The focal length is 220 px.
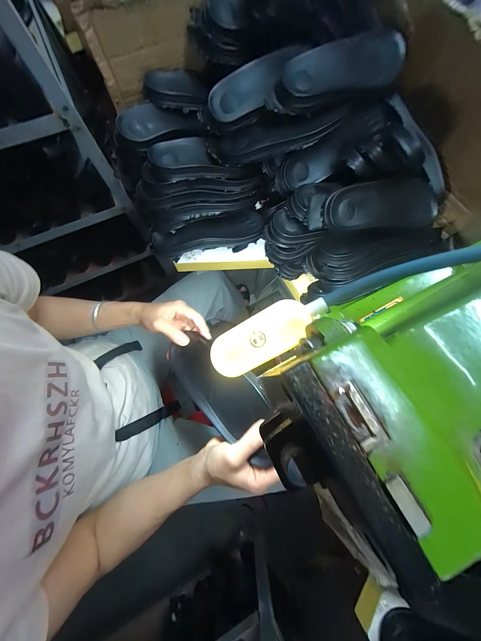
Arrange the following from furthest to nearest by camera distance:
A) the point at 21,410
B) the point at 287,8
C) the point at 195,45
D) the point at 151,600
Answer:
the point at 151,600 > the point at 195,45 > the point at 287,8 > the point at 21,410

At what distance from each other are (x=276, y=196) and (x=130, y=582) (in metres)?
1.54

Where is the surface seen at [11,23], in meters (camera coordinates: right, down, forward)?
(-0.363, -0.471, 0.348)

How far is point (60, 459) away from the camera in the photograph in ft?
0.76

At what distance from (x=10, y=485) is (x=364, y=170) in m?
0.63

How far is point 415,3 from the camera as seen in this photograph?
350 mm

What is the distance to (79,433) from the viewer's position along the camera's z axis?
0.26 meters

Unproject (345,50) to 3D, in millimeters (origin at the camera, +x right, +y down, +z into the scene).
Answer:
(171, -440, 358)

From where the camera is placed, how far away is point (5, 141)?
0.47m

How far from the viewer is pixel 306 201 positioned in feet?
1.34

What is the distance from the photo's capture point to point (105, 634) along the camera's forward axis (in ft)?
2.57

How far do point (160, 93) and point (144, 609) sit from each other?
1550 mm

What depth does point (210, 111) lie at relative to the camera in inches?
15.88

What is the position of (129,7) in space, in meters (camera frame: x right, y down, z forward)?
(-0.201, -0.564, 0.396)

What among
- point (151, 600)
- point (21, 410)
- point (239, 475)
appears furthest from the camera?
point (151, 600)

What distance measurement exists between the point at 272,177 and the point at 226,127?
12.0 centimetres

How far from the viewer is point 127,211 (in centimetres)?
69.9

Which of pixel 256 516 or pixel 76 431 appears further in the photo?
pixel 256 516

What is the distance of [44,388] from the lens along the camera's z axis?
232mm

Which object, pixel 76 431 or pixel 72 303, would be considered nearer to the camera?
pixel 76 431

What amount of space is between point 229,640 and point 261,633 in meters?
0.09

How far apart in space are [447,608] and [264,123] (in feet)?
2.54

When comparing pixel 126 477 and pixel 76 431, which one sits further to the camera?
pixel 126 477
